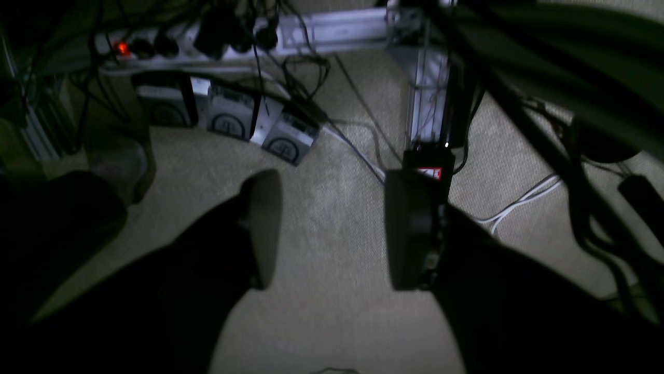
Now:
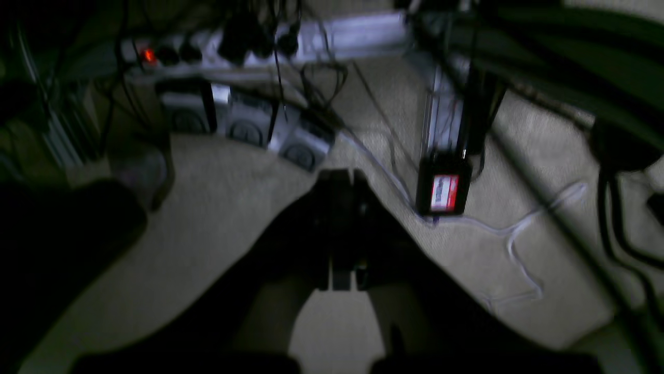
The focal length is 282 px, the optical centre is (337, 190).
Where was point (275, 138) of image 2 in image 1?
[258, 131]
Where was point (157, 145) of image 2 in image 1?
[136, 138]
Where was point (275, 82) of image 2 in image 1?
[255, 75]
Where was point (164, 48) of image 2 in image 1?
[139, 41]
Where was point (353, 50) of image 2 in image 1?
[334, 43]
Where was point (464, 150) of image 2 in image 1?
[446, 143]
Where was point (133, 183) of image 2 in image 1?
[113, 177]
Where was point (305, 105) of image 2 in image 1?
[287, 98]
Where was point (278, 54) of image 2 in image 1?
[257, 47]
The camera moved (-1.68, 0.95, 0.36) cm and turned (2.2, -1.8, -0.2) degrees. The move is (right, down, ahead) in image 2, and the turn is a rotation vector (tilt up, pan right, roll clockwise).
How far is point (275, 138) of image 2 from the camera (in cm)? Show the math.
Same point in image 1: (258, 131)
Lens distortion: small
Corrected for the turn = (258, 131) rotated by (-2.2, 1.8, 0.2) degrees = (268, 142)
Disparity in x = 268 − 275 = -7 px, too small to triangulate
Depth by eye ≈ 61.3 cm
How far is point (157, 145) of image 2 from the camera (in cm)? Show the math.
Same point in image 1: (136, 138)
Lens distortion: small
Corrected for the turn = (136, 138) rotated by (-2.2, 1.8, 0.2) degrees = (150, 149)
Disparity in x = 150 − 157 = -7 px, too small to triangulate
Depth by eye ≈ 65.1 cm
